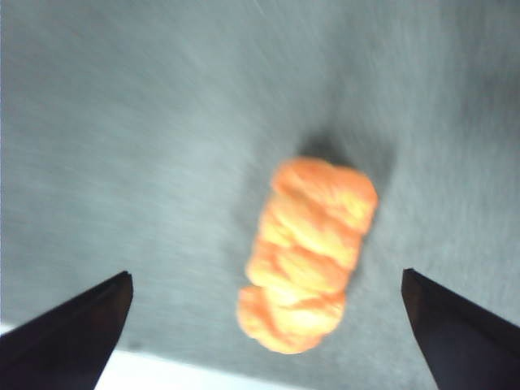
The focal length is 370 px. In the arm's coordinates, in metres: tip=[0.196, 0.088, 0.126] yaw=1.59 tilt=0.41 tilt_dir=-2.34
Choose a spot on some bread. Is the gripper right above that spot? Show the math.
Bread: pixel (309, 253)
Going straight down, the gripper lands at: (306, 241)
Gap right in the picture ≈ 0.001 m
Gap up in the picture ≈ -0.007 m
Picture right, in the arm's axes = (cos(yaw), sin(yaw)) = (cos(1.59), sin(1.59)) = (-0.019, 1.000)
Picture up, in the arm's axes = (-sin(yaw), cos(yaw)) = (-1.000, -0.019)
Move = gap right × picture right + gap up × picture up = 0.001 × (-0.019, 1.000) + (-0.007) × (-1.000, -0.019) = (0.007, 0.001) m
New position = tip + move = (0.196, 0.088) + (0.007, 0.001) = (0.203, 0.089) m
Distance to move = √(0.007² + 0.001²) = 0.007 m
Lined up (within 0.02 m)? 0.007 < 0.02, so yes
